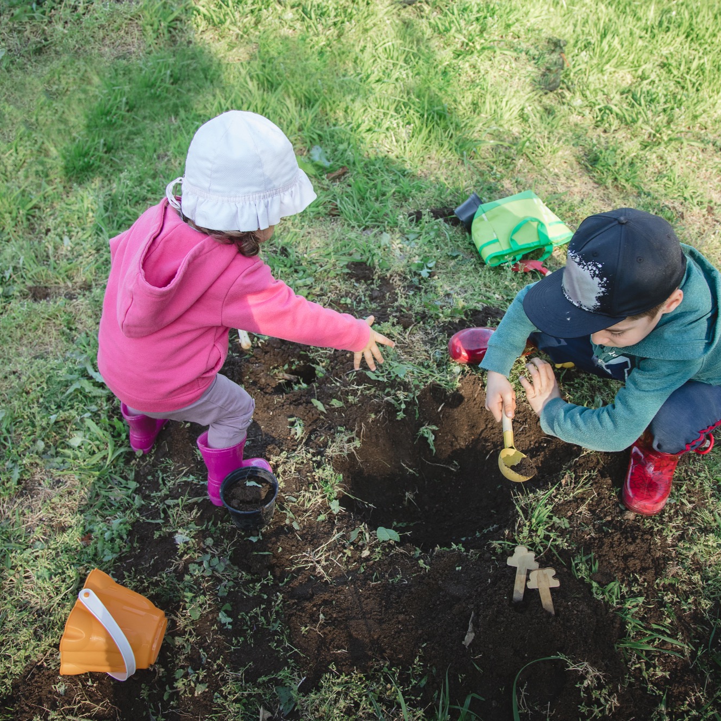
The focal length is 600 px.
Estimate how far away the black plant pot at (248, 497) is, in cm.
218.4
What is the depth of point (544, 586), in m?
2.033
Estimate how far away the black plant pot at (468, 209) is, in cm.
331.4
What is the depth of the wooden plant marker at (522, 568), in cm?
207.4
